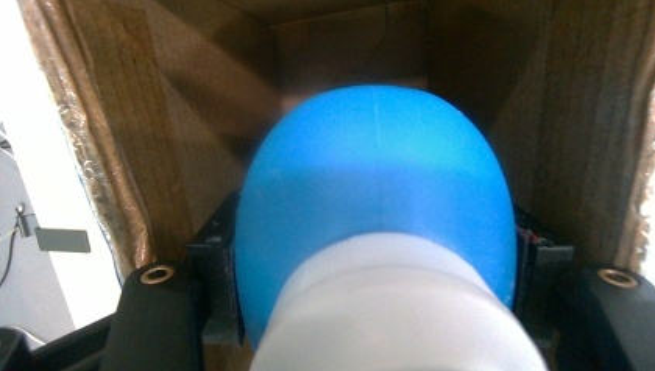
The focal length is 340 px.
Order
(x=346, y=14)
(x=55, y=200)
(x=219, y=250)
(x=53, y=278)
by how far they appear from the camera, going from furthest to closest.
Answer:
(x=53, y=278), (x=55, y=200), (x=346, y=14), (x=219, y=250)

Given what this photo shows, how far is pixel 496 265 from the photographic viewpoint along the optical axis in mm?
73

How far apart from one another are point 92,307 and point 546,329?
365 mm

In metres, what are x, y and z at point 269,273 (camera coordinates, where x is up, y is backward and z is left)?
(-0.019, -0.073, 0.013)

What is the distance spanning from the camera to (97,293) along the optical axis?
30.7 centimetres

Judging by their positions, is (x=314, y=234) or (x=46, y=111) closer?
(x=314, y=234)

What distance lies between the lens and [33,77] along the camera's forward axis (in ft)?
0.814

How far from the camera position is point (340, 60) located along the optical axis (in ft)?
0.715

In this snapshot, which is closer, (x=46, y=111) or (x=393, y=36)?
(x=393, y=36)

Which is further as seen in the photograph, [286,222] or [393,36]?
[393,36]

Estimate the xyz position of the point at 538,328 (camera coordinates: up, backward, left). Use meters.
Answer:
(-0.033, -0.076, -0.048)

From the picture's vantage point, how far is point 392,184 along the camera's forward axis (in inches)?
2.67

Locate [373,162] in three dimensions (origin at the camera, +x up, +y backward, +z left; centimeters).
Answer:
(0.5, -6.8, -0.9)

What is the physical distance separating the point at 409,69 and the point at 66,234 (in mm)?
312

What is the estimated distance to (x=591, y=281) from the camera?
0.064 m

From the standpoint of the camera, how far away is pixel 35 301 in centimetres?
32.7

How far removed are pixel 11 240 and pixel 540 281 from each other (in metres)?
0.418

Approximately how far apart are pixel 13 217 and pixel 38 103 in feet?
0.405

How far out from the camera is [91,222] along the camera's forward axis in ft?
0.940

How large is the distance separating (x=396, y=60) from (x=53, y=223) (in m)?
0.311

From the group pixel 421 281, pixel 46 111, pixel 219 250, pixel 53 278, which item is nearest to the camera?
pixel 421 281

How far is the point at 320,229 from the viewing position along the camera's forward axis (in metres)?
0.069
